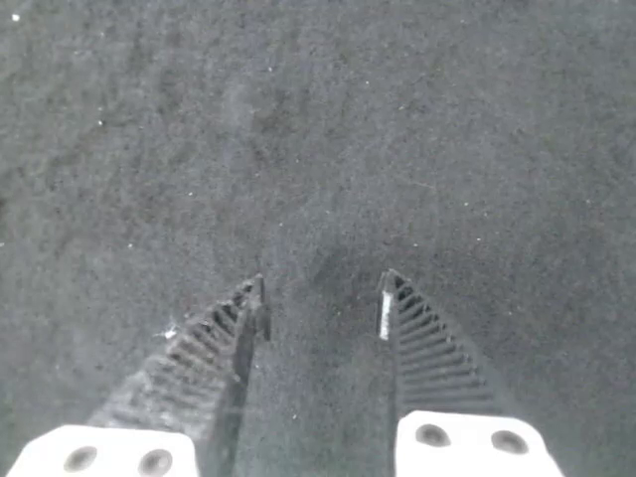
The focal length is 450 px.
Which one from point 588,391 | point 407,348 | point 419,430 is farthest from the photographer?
point 588,391

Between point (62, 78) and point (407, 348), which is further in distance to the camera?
point (62, 78)

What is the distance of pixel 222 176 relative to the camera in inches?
5.78

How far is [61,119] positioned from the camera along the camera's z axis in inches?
5.82

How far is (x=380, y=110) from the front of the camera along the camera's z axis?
14.6 cm

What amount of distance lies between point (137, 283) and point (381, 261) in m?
0.079

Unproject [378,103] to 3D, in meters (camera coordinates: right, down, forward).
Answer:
(0.021, -0.041, 0.146)

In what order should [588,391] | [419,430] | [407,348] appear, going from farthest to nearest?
[588,391]
[407,348]
[419,430]

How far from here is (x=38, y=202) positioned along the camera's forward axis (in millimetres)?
148

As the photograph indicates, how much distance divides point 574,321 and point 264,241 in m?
0.101

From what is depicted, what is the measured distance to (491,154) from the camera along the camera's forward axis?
14.5 cm

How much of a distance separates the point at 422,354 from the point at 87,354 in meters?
0.110

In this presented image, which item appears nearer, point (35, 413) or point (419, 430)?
point (419, 430)

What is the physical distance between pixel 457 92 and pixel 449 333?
82 mm

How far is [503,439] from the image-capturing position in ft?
0.245

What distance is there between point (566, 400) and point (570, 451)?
0.016m

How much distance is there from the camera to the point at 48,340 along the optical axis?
0.148 meters

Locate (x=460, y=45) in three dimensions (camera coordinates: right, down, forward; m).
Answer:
(0.047, -0.060, 0.145)

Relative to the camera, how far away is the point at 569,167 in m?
0.144

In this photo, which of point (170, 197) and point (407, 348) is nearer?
point (407, 348)

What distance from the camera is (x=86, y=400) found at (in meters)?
0.147

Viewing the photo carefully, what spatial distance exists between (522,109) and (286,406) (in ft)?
0.397

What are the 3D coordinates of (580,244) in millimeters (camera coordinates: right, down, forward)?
(85, 4, 144)
